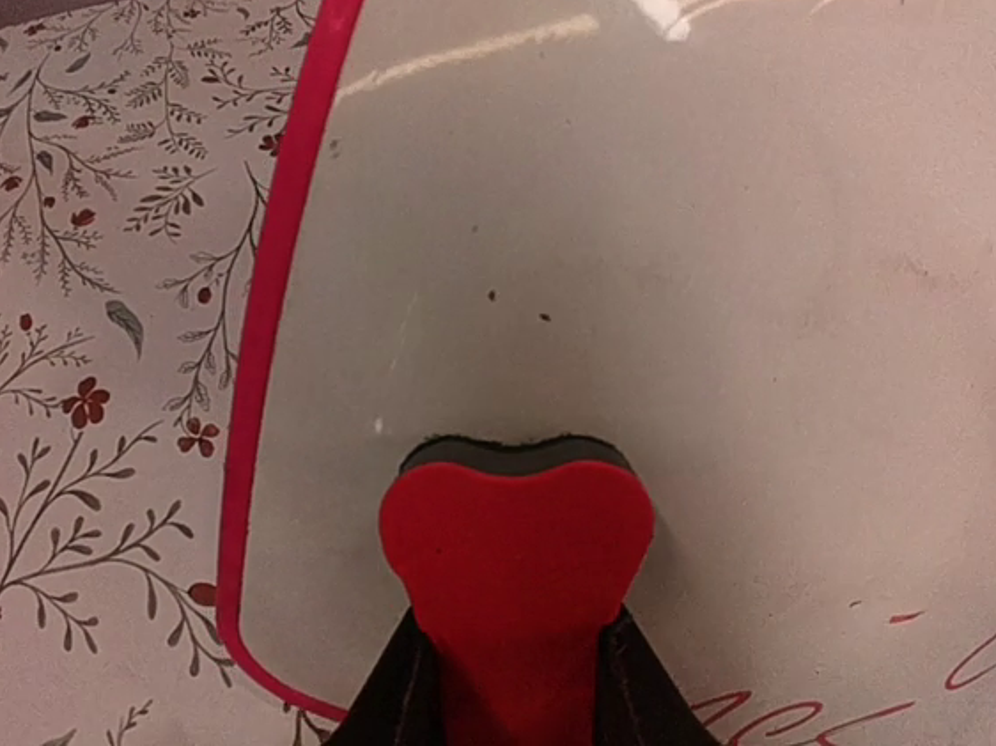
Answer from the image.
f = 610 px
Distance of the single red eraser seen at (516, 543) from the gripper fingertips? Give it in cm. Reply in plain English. Approximately 2.7 centimetres.
